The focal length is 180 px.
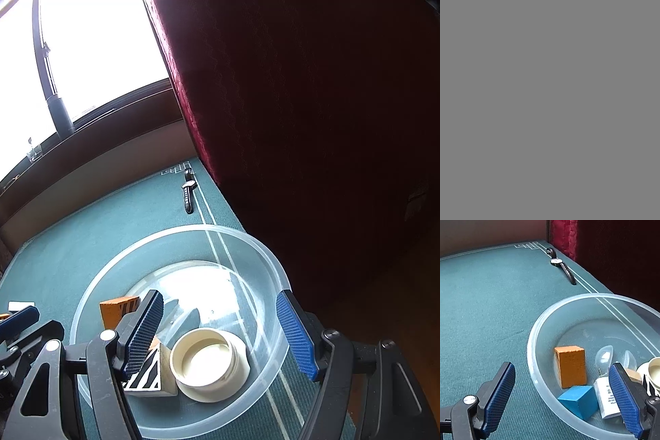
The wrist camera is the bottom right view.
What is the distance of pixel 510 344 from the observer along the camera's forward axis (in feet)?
0.774

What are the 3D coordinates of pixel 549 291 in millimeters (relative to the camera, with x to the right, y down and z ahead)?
(-2, -73, 330)

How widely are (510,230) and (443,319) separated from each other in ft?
1.439

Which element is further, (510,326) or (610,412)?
(510,326)

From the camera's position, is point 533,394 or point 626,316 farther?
point 626,316

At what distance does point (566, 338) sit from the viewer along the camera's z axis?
24.7 cm

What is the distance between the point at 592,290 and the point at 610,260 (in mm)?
205

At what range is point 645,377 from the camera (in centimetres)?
17.1

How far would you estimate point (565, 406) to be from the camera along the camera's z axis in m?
0.166

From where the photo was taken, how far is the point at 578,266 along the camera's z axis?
418mm

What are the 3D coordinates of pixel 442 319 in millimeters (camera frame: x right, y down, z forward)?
(-185, -15, 259)

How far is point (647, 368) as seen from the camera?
0.184 metres

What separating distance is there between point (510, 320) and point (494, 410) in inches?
7.95

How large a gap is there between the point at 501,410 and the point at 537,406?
9.5 centimetres

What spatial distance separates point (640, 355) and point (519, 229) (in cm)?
56.8

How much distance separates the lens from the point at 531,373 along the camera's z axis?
170mm

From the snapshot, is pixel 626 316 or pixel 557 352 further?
pixel 626 316

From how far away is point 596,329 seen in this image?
26.4 centimetres

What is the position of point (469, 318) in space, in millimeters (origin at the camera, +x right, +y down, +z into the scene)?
(-132, -18, 266)

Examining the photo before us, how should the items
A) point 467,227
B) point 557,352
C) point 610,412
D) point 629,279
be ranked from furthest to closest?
point 629,279 > point 467,227 > point 557,352 > point 610,412

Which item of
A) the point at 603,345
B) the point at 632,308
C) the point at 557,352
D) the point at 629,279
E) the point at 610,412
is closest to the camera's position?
the point at 610,412

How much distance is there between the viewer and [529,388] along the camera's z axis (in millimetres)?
191

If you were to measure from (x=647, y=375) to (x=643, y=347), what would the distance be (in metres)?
0.075
